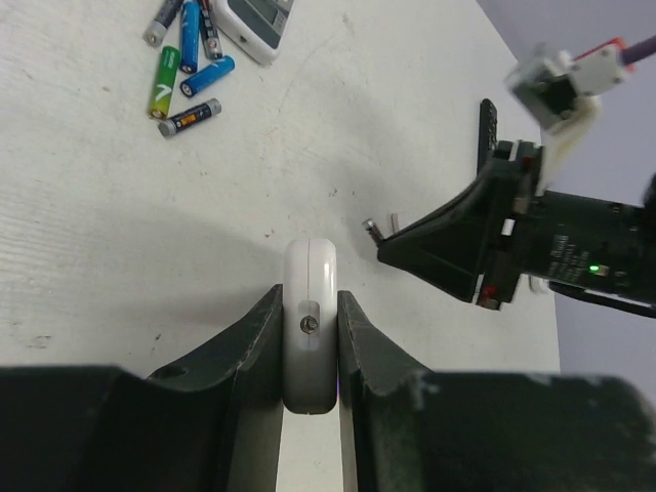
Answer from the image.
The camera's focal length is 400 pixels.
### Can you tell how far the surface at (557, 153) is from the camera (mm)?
216

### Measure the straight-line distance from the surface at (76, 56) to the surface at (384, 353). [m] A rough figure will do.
0.22

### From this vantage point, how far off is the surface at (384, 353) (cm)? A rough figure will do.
8

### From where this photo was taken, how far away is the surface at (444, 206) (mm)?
294

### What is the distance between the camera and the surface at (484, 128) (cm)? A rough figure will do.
58

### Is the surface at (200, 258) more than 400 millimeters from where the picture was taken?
No.

